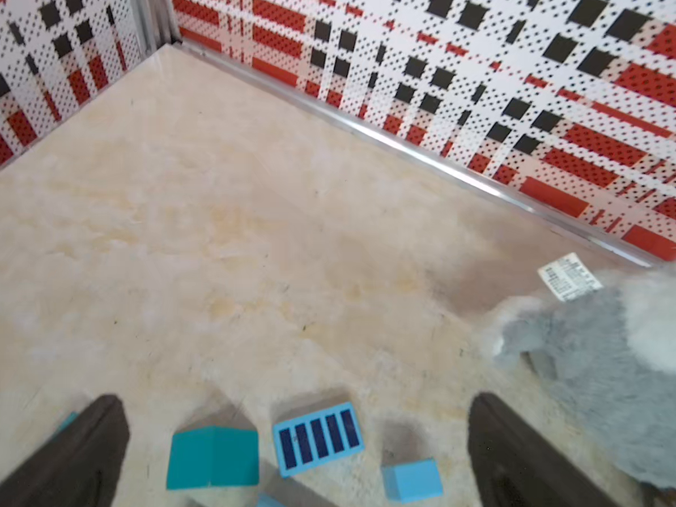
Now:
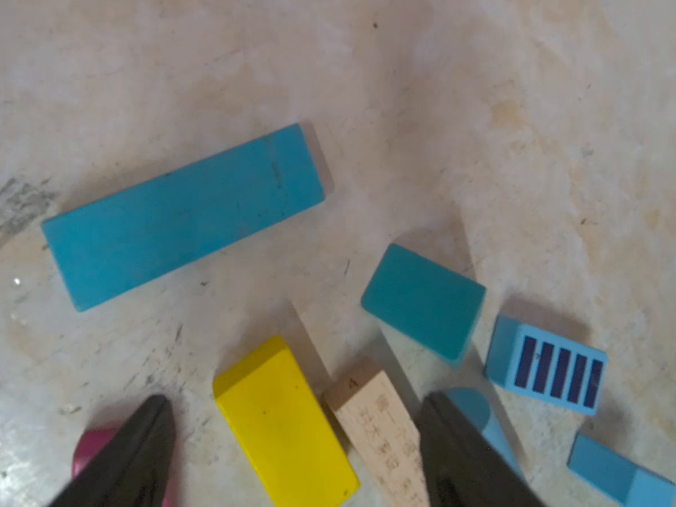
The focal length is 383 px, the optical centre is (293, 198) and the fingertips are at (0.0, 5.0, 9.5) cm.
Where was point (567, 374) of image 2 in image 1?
[325, 434]
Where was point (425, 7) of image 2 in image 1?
[142, 292]
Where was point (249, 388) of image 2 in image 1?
out of view
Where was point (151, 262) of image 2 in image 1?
out of view
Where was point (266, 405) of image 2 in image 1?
out of view
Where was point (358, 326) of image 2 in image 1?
[172, 505]
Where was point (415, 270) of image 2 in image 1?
[193, 442]
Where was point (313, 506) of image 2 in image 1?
out of view
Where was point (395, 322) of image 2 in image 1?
[195, 484]
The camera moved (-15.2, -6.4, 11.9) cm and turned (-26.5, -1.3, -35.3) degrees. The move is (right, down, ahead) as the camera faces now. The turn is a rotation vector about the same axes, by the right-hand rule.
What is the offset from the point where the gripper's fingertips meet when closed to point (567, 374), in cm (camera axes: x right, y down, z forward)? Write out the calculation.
In image 1: (325, 434)
Lens distortion: small
With the camera's turn undone = (325, 434) rotated by (26.5, 1.3, 35.3) degrees = (255, 223)
Shift in x = 255 - 567 = -312 px
Pixels from centre = 255 - 293 = -38 px
Depth = (focal length * move right - pixels from centre * move ahead) / shift = (383 * (-15.2) - (-38) * 11.9) / (-312) = (-5821.6 - (-452.2)) / (-312) = -5369.4 / (-312) = 17.2 cm
Right of the camera ~ 12.3 cm
Down from the camera ~ 7.4 cm
From the fingertips = (right, down, depth) - fingertips = (12.3, 7.4, 17.2) - (0.0, 5.0, 9.5) = (12.3, 2.4, 7.7) cm
Between the fingers? no
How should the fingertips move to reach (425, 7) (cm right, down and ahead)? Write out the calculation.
In image 1: (142, 292)
Lens distortion: small
With the camera's turn undone = (142, 292) rotated by (26.5, 1.3, 35.3) degrees = (172, 15)
Shift in x = 172 - 425 = -253 px
Pixels from centre = 172 - 293 = -121 px
Depth = (focal length * move right - pixels from centre * move ahead) / shift = (383 * (-15.2) - (-121) * 11.9) / (-253) = (-5821.6 - (-1439.9)) / (-253) = -4381.7 / (-253) = 17.3 cm
Right of the camera ~ 5.9 cm
Down from the camera ~ -8.1 cm
From the fingertips = (right, down, depth) - fingertips = (5.9, -8.1, 17.3) - (0.0, 5.0, 9.5) = (5.9, -13.1, 7.8) cm
Between the fingers? no
